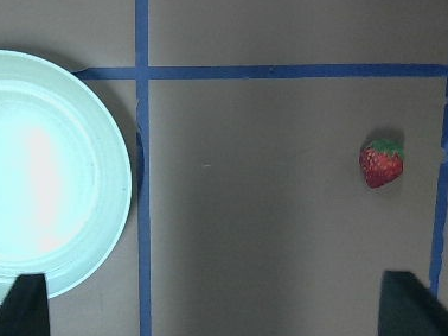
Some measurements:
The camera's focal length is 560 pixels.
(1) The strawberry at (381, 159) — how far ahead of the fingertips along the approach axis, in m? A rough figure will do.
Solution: approx. 0.25 m
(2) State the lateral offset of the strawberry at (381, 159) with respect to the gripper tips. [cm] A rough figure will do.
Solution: right by 14 cm
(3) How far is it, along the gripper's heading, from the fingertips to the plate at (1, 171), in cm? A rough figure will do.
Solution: approx. 27 cm
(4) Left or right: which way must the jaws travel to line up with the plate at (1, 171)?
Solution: left
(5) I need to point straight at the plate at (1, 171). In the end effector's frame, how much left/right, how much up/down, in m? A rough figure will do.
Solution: left by 0.15 m, down by 0.03 m
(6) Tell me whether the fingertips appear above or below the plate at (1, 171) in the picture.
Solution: below
